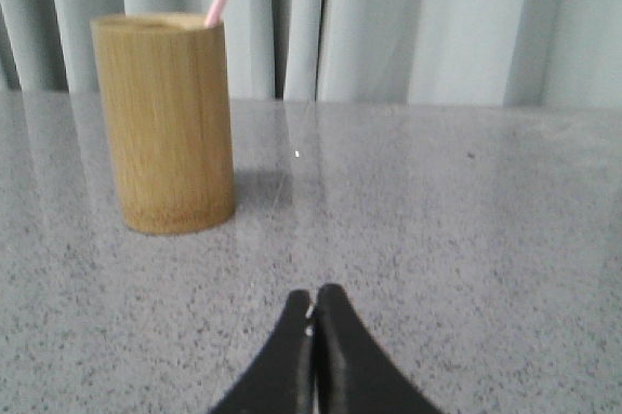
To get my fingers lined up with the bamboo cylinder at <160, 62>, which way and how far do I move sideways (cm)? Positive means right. -9.0
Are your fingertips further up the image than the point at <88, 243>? no
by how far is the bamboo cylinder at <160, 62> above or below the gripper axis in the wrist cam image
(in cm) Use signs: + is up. +2.8
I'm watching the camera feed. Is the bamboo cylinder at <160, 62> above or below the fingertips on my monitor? above
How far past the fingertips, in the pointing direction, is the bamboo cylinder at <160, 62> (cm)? 20.8
